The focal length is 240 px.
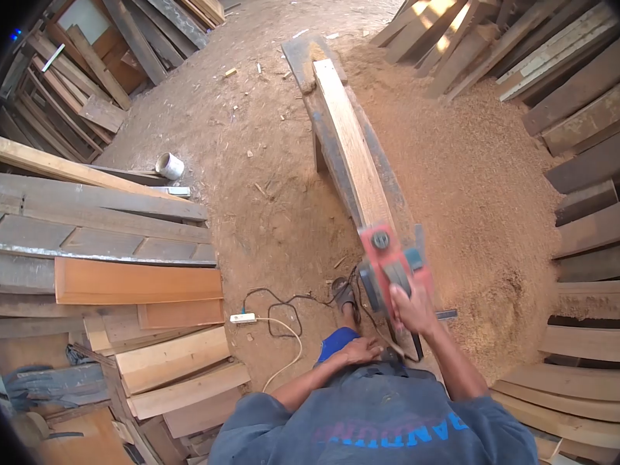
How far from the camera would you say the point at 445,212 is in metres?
0.88

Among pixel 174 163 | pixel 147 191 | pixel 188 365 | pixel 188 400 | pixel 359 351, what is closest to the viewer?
pixel 359 351

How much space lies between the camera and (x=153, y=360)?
0.85 metres

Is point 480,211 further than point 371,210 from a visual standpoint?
Yes

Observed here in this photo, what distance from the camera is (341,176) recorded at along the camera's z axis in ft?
2.40

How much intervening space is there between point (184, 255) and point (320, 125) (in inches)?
40.27

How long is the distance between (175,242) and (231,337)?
0.68 m

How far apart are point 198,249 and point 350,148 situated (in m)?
1.13

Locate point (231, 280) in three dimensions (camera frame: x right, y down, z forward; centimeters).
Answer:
(-50.1, 30.4, 144.2)

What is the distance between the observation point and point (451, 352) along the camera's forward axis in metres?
0.35

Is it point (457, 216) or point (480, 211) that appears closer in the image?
point (480, 211)

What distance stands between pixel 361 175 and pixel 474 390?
0.57m

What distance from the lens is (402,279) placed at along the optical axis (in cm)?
42.2

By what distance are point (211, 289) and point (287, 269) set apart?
506 mm

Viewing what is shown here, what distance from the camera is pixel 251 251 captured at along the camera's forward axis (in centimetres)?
145.0

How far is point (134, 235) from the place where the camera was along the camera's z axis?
3.012 ft

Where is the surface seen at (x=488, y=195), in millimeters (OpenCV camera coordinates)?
(705, -151, 746)

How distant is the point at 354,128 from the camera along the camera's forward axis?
0.63 metres

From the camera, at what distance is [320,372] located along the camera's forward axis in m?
0.49

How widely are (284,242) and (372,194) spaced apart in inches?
36.52

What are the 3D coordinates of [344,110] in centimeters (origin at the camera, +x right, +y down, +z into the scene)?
(9.8, -36.0, 63.5)

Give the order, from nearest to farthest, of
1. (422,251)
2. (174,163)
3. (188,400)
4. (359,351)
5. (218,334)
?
(359,351) → (422,251) → (188,400) → (218,334) → (174,163)
